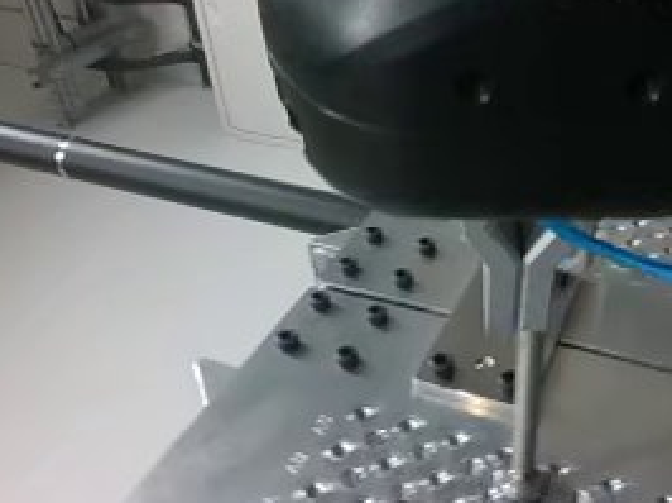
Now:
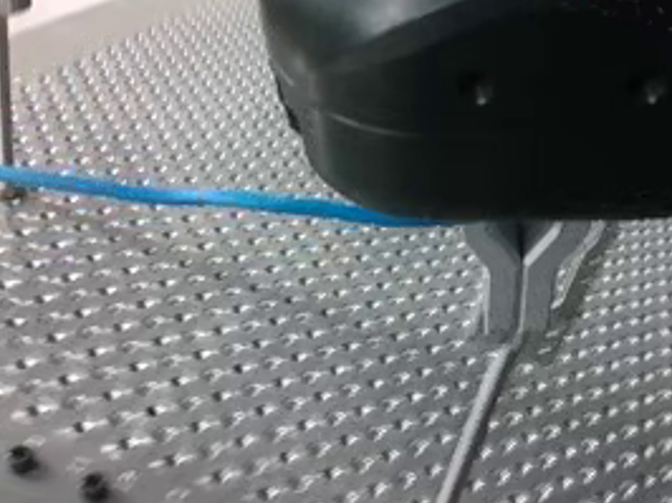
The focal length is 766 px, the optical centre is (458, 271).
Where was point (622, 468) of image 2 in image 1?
out of view
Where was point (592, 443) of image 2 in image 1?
out of view
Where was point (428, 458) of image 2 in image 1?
out of view
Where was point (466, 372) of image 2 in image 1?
out of view
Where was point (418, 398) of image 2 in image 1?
out of view
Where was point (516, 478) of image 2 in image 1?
out of view
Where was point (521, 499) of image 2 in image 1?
out of view
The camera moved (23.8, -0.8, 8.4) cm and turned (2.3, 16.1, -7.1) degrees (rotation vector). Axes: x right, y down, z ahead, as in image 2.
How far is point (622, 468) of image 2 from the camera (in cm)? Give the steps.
In image 1: out of view, so can't triangulate
Depth by eye ≈ 37.7 cm
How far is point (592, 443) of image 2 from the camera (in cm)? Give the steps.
In image 1: out of view, so can't triangulate
Depth by eye ≈ 38.8 cm
